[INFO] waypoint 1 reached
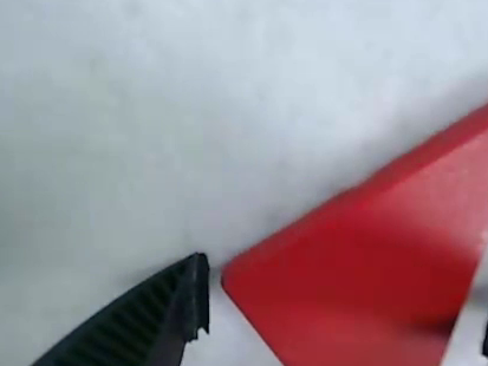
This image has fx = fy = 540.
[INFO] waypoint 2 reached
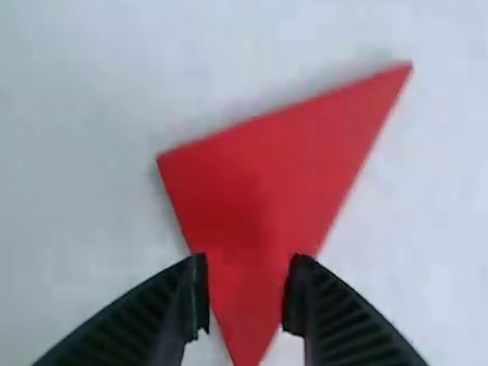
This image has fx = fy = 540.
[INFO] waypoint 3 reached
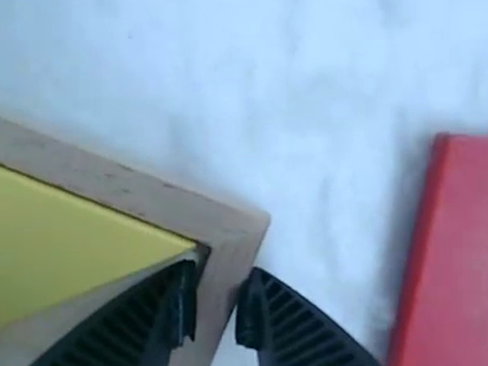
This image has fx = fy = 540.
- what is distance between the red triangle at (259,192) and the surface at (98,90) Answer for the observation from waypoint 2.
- approximately 5.1 cm
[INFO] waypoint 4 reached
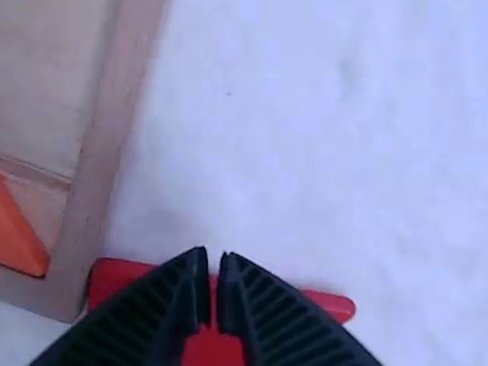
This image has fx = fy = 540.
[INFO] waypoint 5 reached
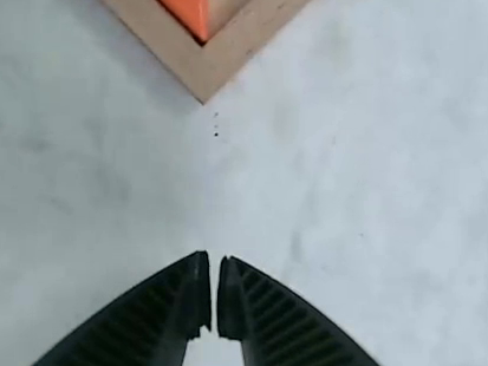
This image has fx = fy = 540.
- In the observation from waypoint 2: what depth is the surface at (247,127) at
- approximately 13.9 cm
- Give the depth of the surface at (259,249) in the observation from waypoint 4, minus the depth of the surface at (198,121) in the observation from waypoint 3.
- 2.0 cm
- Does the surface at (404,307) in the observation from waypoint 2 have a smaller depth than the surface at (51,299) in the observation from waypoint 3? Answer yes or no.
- no
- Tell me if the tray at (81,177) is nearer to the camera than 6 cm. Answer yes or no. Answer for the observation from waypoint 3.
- no
